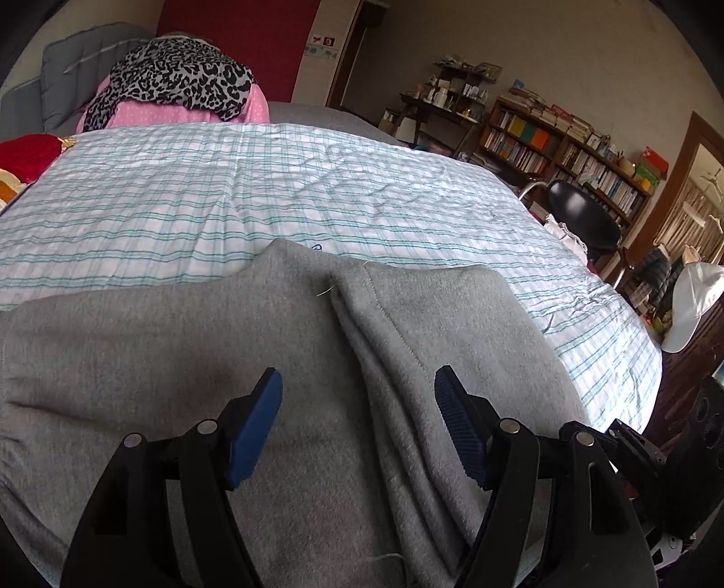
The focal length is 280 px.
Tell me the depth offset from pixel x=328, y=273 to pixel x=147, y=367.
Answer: -107 mm.
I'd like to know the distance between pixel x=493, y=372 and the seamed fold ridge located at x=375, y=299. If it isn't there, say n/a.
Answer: 104 mm.
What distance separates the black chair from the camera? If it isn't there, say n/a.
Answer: 913 mm.
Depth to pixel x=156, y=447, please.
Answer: 61 mm.
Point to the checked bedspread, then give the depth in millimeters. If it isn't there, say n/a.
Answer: x=253, y=180, 376 mm
